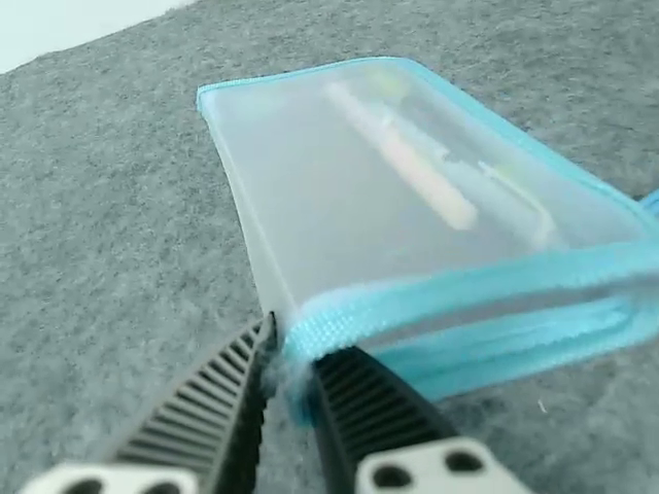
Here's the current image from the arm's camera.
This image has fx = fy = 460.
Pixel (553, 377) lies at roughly 17.1 centimetres from the camera.
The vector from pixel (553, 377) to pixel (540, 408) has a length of 1.3 centimetres.
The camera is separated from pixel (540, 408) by 16.8 centimetres.
